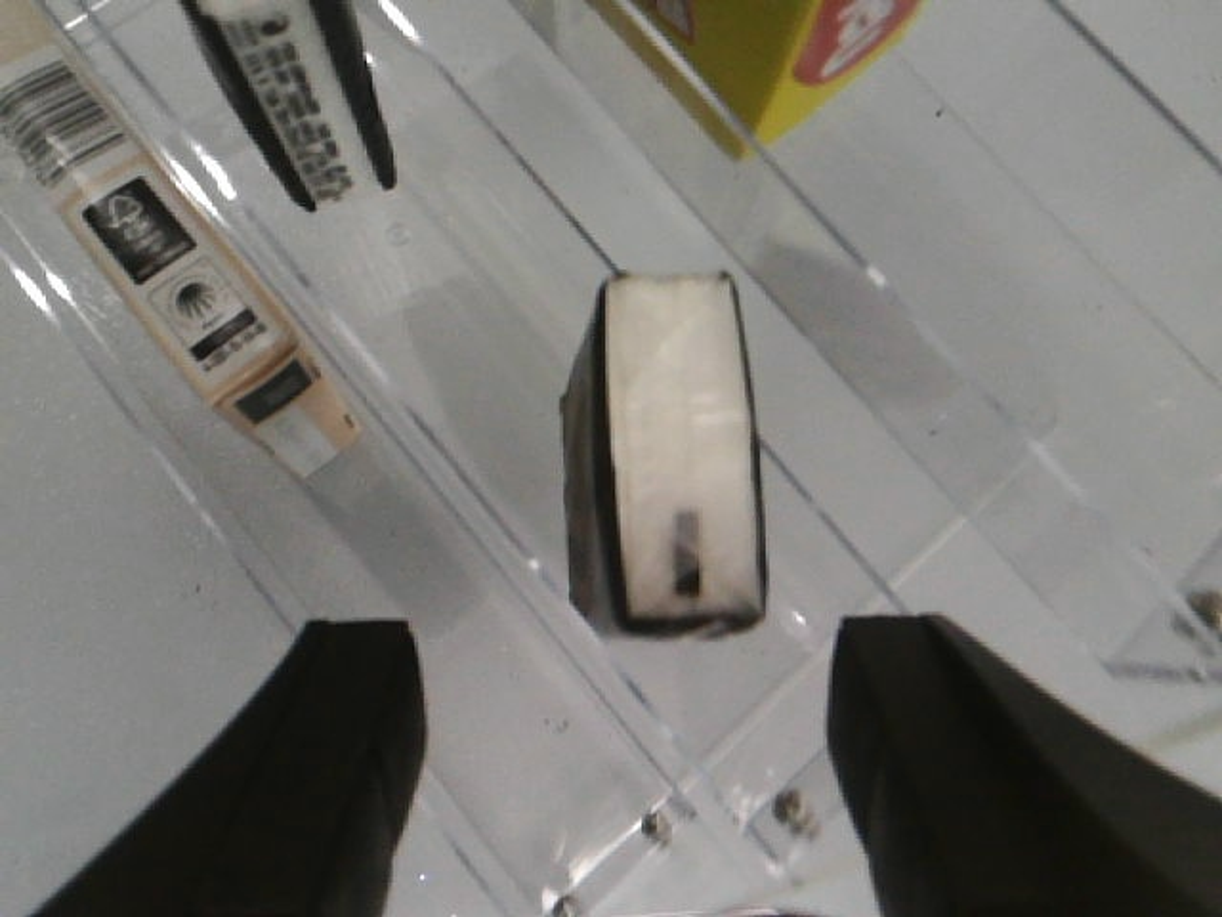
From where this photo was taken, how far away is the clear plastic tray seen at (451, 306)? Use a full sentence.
The clear plastic tray seen at (451, 306) sits 11.8 inches from the camera.
